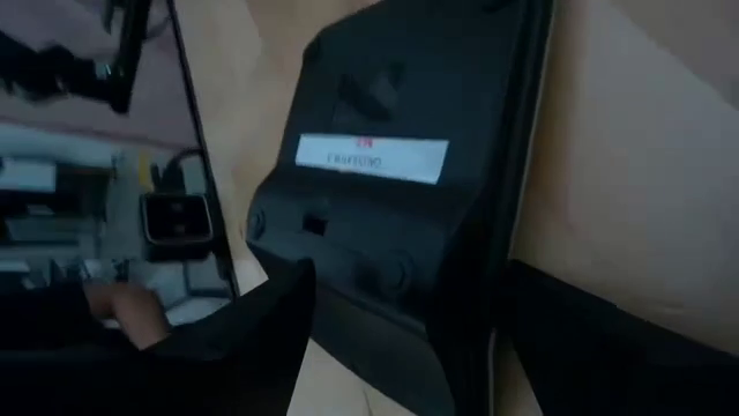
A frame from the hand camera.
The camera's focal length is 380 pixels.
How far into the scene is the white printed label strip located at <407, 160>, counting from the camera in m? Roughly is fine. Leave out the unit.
0.11
